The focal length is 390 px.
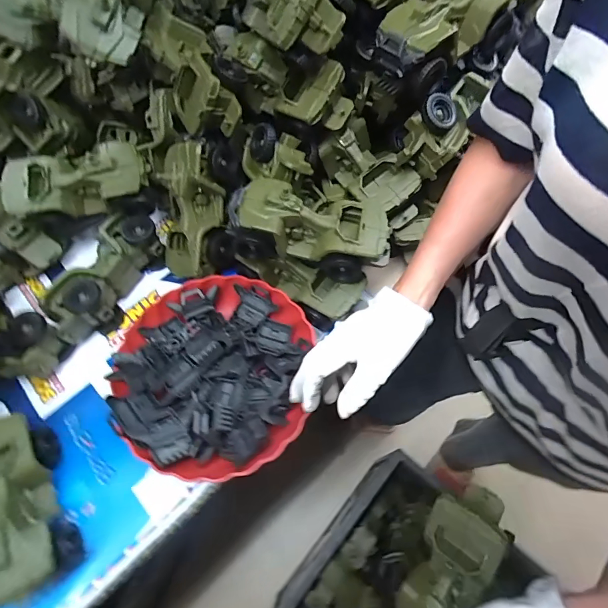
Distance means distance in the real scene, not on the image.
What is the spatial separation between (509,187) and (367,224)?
0.151 m

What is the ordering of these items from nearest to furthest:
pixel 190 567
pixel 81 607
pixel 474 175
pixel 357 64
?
pixel 474 175 → pixel 81 607 → pixel 357 64 → pixel 190 567

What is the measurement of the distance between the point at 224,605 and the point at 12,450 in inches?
32.25

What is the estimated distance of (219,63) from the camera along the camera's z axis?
1.574 feet

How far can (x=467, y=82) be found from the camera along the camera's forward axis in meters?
0.472

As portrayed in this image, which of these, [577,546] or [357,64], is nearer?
[357,64]

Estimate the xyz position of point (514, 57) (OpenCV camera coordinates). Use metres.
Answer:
(0.156, -0.182, 0.286)

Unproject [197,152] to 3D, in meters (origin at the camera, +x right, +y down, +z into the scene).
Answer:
(-0.130, -0.185, 0.472)

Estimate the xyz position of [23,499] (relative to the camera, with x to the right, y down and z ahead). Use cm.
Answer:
(-29.6, 20.6, 40.9)

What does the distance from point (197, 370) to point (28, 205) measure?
29.1 centimetres

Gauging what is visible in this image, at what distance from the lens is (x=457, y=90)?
0.469 m

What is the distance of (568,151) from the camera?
20.2 centimetres

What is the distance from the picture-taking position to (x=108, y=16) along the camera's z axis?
0.424m

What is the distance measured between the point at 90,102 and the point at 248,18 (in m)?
0.268

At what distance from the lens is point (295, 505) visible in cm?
110.7

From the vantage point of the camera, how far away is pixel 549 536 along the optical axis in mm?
1054

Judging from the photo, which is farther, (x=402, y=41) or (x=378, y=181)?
(x=378, y=181)

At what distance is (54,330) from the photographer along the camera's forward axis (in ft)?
1.590

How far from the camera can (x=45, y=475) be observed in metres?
0.423

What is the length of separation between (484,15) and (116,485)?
26.78 inches

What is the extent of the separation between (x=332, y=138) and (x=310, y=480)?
969 mm

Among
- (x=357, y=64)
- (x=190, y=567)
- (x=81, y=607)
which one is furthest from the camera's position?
(x=190, y=567)

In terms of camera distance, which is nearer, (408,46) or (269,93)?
(408,46)
